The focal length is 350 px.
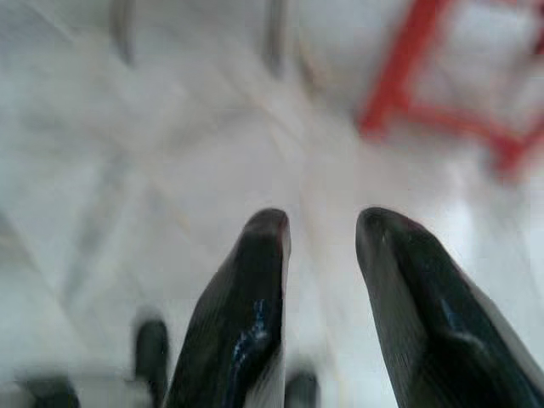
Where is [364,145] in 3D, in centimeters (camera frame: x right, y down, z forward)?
(22.4, -13.0, 83.0)

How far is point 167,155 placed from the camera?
0.861 metres

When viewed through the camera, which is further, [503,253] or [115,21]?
[115,21]

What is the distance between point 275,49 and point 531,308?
79.4cm

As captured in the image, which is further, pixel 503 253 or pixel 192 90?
pixel 192 90

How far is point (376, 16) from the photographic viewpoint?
88.5 cm

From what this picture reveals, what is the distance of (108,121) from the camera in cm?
91.1

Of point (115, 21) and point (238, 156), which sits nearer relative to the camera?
point (238, 156)

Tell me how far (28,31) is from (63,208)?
612 mm

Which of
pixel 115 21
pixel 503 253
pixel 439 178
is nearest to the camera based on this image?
pixel 503 253

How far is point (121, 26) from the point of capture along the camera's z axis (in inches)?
39.17

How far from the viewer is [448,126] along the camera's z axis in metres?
0.776

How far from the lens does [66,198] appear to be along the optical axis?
87.1cm

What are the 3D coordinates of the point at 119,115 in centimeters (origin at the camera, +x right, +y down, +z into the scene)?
(-40.0, -22.4, 91.1)

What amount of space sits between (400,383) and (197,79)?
0.931 m

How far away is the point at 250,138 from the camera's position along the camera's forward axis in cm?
84.8

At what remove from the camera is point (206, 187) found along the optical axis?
83.0 centimetres

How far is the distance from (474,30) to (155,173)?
865 mm

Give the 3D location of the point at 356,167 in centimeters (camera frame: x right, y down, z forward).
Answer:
(20.4, -7.8, 82.1)

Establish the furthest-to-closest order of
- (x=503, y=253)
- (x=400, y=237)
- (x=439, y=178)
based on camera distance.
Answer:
(x=439, y=178)
(x=503, y=253)
(x=400, y=237)

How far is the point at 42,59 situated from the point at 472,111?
3.894ft

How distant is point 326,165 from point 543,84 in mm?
540

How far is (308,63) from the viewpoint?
0.876 m
